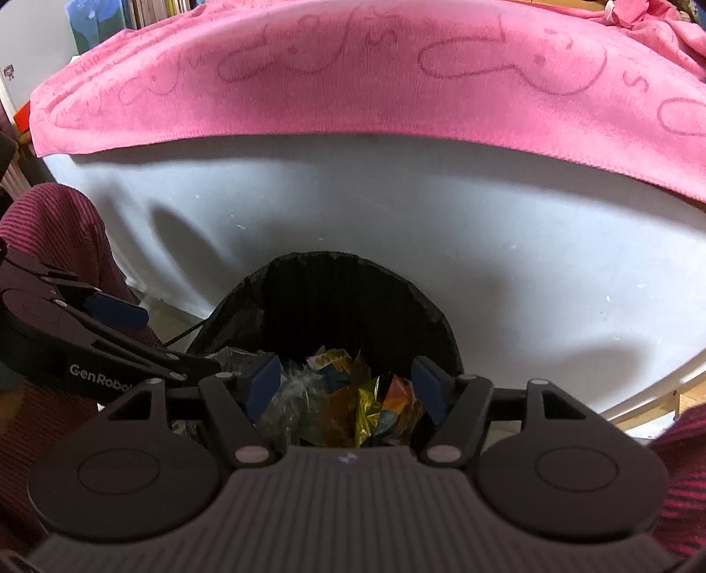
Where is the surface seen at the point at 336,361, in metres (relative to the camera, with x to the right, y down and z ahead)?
(-0.018, 0.107, 0.434)

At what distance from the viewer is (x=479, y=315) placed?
0.354 metres

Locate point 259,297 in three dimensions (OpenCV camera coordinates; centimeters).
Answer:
(-10.3, 1.8, 36.5)

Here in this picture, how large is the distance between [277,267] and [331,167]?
5.34 inches

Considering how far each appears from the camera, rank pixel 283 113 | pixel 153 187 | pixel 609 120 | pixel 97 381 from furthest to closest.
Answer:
pixel 153 187
pixel 283 113
pixel 609 120
pixel 97 381

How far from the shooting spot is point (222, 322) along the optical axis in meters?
0.339

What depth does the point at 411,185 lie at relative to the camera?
26.5cm

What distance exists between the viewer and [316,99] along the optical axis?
18.0 cm

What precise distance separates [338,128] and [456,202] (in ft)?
0.405

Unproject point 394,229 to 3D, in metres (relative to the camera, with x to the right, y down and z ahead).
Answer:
(0.043, -0.050, 0.308)

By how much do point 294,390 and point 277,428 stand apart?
4.4 centimetres

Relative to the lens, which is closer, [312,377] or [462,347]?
[312,377]

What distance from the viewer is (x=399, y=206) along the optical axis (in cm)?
28.6

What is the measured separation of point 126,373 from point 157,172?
0.371 meters

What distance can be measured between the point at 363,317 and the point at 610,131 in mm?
329

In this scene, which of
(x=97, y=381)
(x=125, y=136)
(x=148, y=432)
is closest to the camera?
(x=148, y=432)

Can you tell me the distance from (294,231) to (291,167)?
88mm

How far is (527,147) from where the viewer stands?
15.1 cm

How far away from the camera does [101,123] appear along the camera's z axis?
0.253m

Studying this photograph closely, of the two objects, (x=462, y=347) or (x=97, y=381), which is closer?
(x=97, y=381)

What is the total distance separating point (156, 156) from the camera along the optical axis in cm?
34.9

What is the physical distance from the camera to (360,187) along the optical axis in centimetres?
28.6
